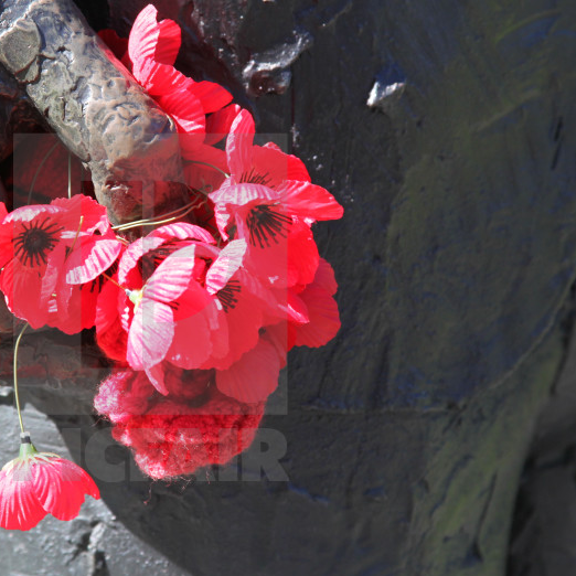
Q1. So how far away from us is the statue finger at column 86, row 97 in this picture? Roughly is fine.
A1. roughly 90 cm

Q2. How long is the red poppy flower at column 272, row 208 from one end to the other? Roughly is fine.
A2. roughly 8 cm

